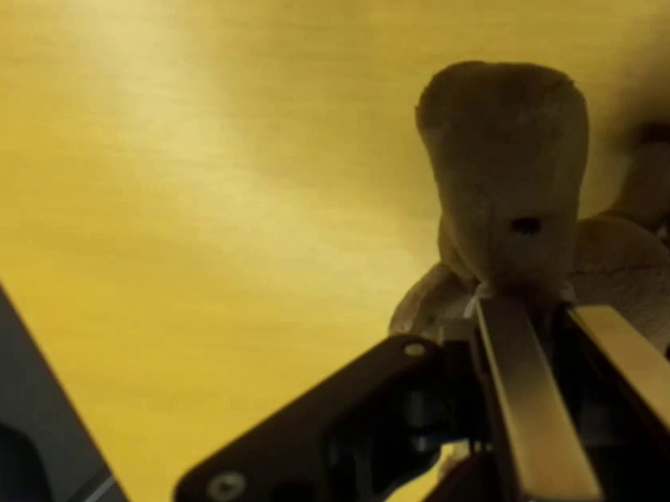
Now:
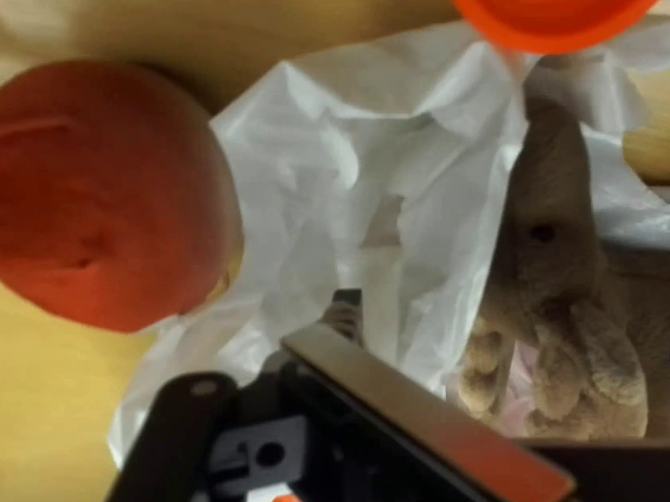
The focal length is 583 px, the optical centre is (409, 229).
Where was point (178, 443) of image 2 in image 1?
on the gripper
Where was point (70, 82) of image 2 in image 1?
out of view
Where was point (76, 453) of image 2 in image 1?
out of view
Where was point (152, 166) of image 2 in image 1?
out of view
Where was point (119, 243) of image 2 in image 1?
out of view
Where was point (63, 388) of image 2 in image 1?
out of view
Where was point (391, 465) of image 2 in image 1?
on the gripper
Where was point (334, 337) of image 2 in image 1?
on the gripper
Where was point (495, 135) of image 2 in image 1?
out of view
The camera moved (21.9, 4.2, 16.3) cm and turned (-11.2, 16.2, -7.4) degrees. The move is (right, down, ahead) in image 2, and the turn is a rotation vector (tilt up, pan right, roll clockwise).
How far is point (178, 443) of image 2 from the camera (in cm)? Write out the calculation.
In image 1: it moves with the camera, so can't triangulate
Estimated depth ≈ 9.0 cm
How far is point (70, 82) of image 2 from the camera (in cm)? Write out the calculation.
In image 1: out of view, so can't triangulate
Estimated depth ≈ 16.3 cm
